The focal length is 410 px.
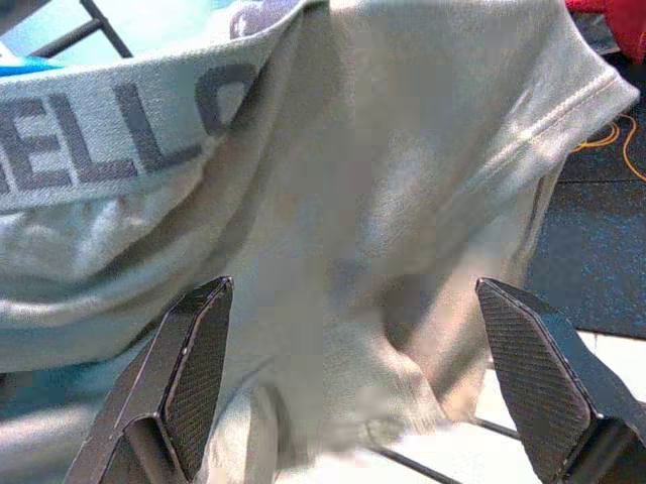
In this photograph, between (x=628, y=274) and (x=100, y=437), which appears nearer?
(x=100, y=437)

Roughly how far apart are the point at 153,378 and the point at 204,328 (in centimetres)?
1.6

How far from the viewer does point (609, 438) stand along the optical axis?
67 mm

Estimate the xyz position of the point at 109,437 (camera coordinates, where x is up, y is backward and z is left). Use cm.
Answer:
(-3.2, -6.5, 3.4)

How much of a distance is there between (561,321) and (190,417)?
0.08m

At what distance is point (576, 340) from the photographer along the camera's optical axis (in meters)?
0.08

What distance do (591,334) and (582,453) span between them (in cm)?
85.9

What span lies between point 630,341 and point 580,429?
2.819 ft

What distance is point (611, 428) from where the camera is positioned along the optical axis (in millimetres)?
67

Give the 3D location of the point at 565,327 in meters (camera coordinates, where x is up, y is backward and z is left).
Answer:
(-0.019, -0.085, -0.051)

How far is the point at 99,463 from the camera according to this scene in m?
0.06

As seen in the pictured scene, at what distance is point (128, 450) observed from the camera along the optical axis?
0.215 feet

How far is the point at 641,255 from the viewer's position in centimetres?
84.8

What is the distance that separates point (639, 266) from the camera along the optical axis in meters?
0.83

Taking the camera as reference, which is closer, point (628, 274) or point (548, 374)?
point (548, 374)

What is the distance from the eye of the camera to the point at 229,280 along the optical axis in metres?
0.11

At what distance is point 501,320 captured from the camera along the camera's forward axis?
102mm

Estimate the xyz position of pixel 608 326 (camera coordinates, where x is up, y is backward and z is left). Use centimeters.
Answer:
(-16.9, -77.5, -54.3)
